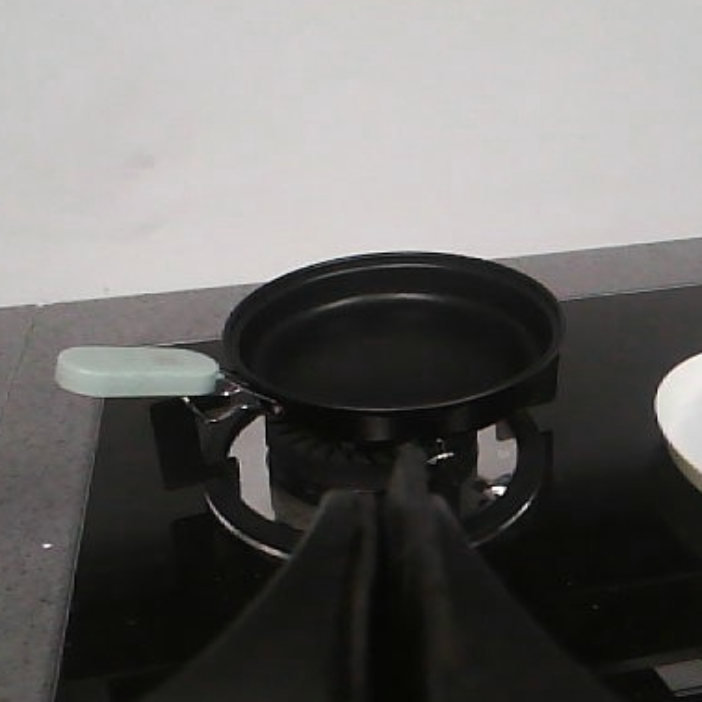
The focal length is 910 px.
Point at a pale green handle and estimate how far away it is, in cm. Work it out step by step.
Position in the image: (97, 372)
Edges: (56, 371), (220, 371)
Apparent size = 220 - 56 = 164 px
Actual size ~ 6.6 cm
Depth = focal length * actual size / apparent size = 910 * 6.6 / 164 = 36.6 cm
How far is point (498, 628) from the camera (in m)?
0.083
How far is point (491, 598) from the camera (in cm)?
8.9
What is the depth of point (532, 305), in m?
0.466
